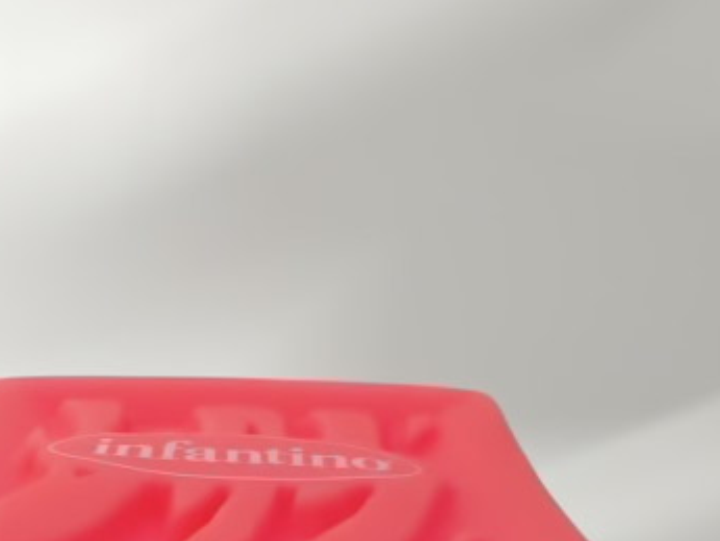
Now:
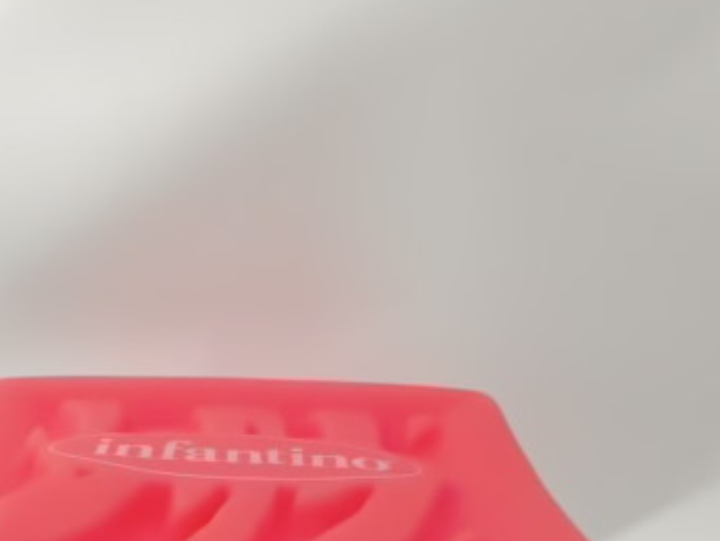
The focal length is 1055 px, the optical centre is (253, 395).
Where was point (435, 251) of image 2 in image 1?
[350, 326]
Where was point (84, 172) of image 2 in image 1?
[97, 234]
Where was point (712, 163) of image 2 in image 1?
[558, 290]
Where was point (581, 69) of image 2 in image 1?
[470, 210]
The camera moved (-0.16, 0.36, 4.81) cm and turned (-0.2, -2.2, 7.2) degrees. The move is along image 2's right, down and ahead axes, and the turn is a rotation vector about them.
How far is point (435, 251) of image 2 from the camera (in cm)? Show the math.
Same point in image 1: (350, 326)
Lens distortion: small
Corrected for the turn = (350, 326) rotated by (0.2, 2.2, -7.2) degrees = (381, 308)
Parallax in y = 308 − 251 = 57 px
Pixels from centre = 308 − 395 = -87 px
Depth = (focal length × move down − pixels from centre × move ahead) / parallax = (1055 × 0.36 − (-87) × 4.81) / 57 = (379.8 − (-418.47)) / 57 = 798.27 / 57 = 14.0 cm
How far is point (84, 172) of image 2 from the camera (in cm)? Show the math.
Same point in image 1: (97, 234)
Lens distortion: small
Corrected for the turn = (97, 234) rotated by (0.2, 2.2, -7.2) degrees = (119, 249)
Parallax in y = 249 − 172 = 77 px
Pixels from centre = 249 − 395 = -146 px
Depth = (focal length × move down − pixels from centre × move ahead) / parallax = (1055 × 0.36 − (-146) × 4.81) / 77 = (379.8 − (-702.26)) / 77 = 1082.06 / 77 = 14.1 cm
